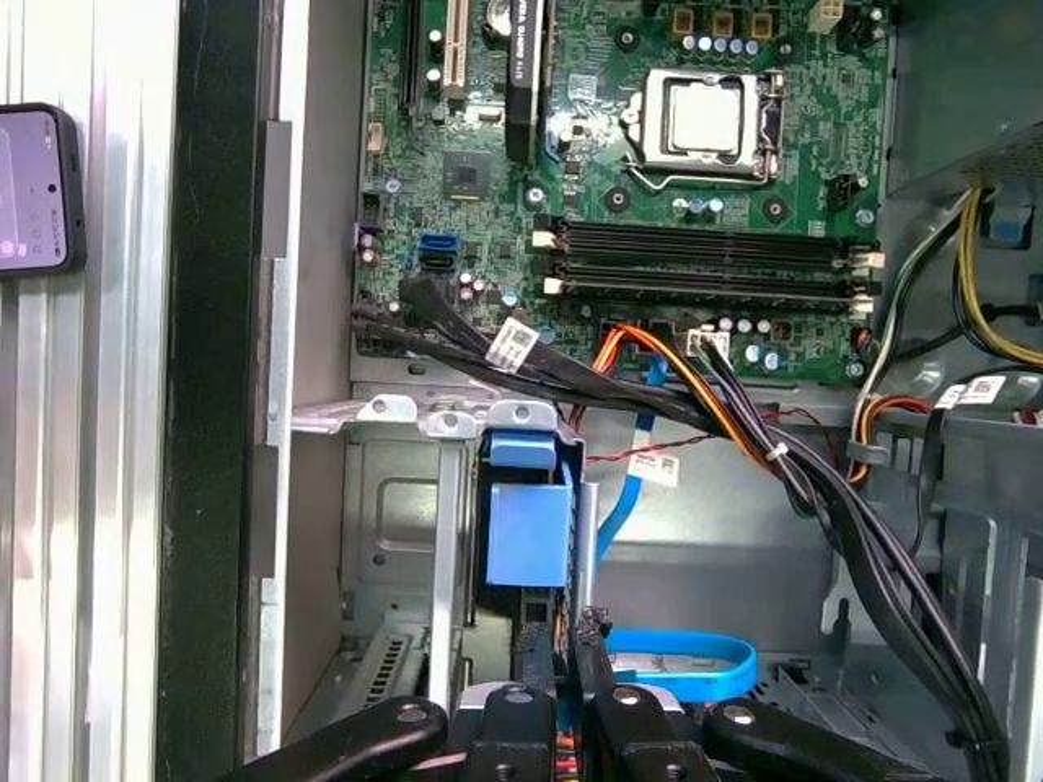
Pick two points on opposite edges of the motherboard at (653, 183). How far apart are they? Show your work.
Real size ≈ 24.2 cm
Endpoints: (364, 172), (878, 193)
Apparent size = √((878 - 364)² + (193 - 172)²) = 514 px
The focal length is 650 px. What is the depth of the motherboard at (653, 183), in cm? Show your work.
Depth = focal length · real size / apparent size = 650 · 24.2 / 514 = 30.6 cm
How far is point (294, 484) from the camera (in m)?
0.235
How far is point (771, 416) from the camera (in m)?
0.314
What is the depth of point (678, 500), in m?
0.326
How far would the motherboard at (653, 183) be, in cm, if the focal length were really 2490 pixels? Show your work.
Depth = focal length · real size / apparent size = 2490 · 24.2 / 514 = 117.2 cm
